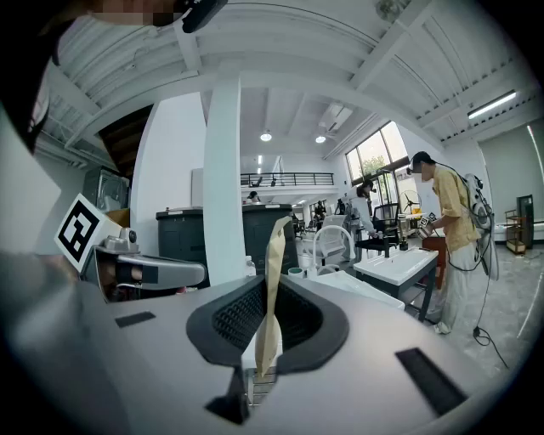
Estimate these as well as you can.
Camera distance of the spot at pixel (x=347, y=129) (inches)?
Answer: 171.2 in
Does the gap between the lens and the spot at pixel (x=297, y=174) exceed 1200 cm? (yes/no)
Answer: no
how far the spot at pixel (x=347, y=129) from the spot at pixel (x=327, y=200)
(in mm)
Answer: 3478 mm
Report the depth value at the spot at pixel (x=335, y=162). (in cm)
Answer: 608.2 cm
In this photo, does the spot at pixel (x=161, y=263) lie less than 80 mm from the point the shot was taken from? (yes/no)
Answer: no
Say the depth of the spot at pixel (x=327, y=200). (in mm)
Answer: 6404 mm
